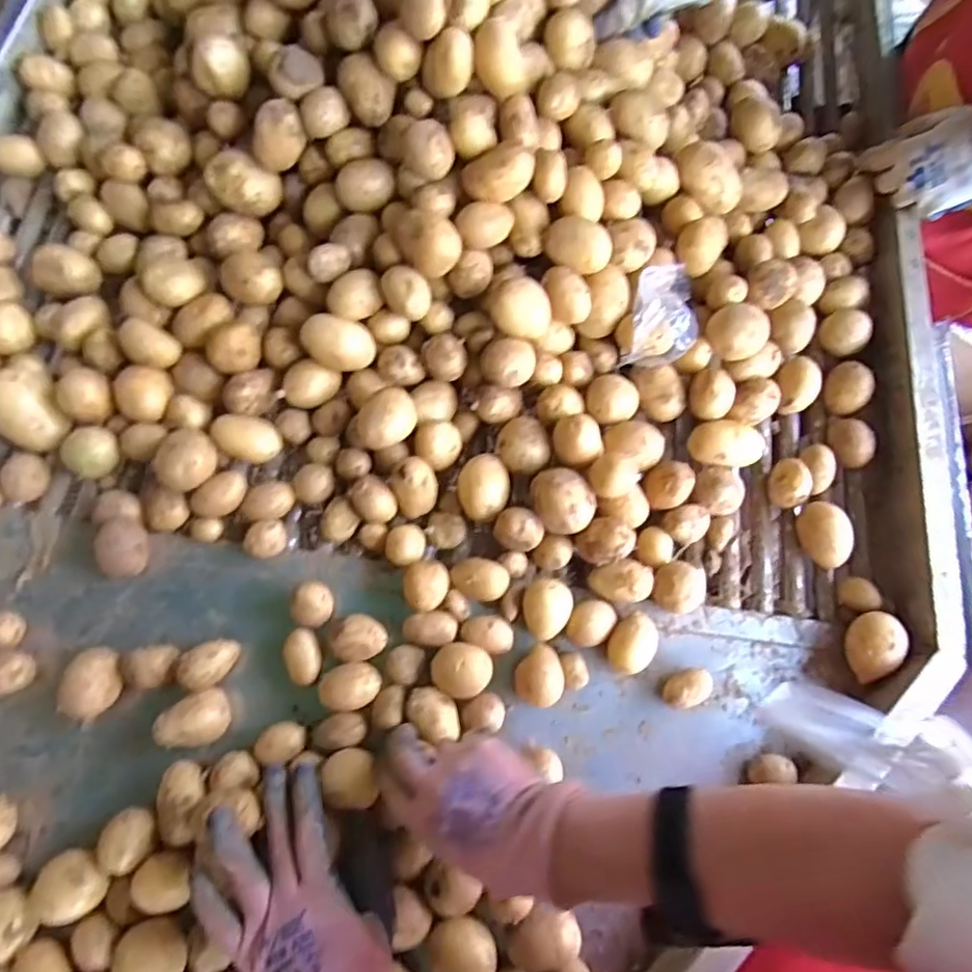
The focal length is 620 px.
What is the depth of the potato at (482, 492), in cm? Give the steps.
Edge pixels: (483, 453), (482, 521)
Physical size ≈ 6.0 cm
Apparent size = √((483 - 482)² + (521 - 453)²) = 68 px
Distance from the camera = focal length · physical size / apparent size = 620 · 6.0 / 68 = 54.7 cm
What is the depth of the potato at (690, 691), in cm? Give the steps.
Edge pixels: (661, 689), (713, 689)
Physical size ≈ 4.4 cm
Apparent size = 713 - 661 = 52 px
Distance from the camera = focal length · physical size / apparent size = 620 · 4.4 / 52 = 52.5 cm
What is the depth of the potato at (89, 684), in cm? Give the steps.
Edge pixels: (89, 648), (89, 722)
Physical size ≈ 5.9 cm
Apparent size = 722 - 648 = 74 px
Distance from the camera = focal length · physical size / apparent size = 620 · 5.9 / 74 = 49.4 cm
